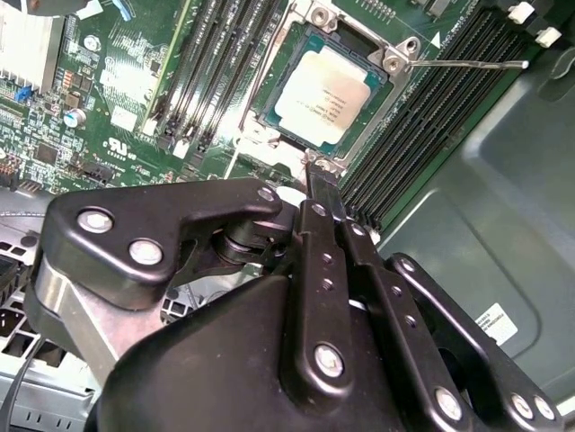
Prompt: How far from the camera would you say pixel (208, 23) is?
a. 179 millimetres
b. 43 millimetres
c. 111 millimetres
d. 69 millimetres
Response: a

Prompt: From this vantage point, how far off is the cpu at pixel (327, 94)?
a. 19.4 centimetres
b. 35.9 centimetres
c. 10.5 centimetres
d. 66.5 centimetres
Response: a

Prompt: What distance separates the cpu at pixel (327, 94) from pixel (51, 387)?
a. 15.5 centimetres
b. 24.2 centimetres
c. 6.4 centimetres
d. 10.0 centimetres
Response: b

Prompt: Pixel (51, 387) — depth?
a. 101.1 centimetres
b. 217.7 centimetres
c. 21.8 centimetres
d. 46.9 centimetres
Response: c

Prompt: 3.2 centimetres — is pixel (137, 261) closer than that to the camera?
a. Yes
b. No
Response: b

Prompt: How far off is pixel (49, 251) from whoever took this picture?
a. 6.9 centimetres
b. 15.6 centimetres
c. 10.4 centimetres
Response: a

